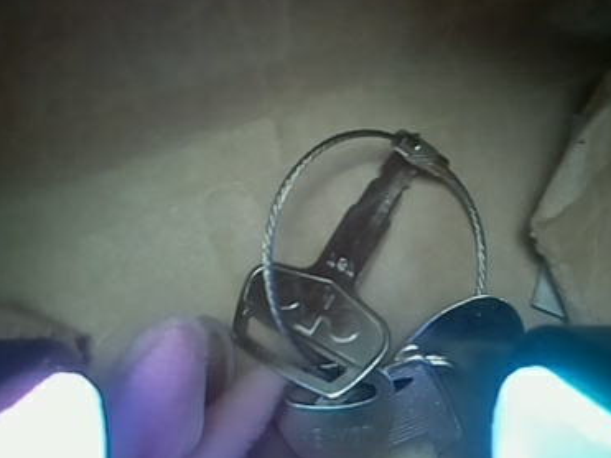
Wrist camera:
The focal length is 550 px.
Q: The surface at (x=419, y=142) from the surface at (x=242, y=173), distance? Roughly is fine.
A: About 37 mm.
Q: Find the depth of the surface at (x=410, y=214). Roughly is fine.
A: About 112 mm.
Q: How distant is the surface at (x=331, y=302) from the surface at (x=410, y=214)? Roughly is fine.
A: About 25 mm.
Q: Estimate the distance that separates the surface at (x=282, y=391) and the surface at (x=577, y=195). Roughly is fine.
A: About 68 mm.
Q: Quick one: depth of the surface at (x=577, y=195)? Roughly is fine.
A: About 106 mm.
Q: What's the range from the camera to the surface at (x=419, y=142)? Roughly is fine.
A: About 113 mm.
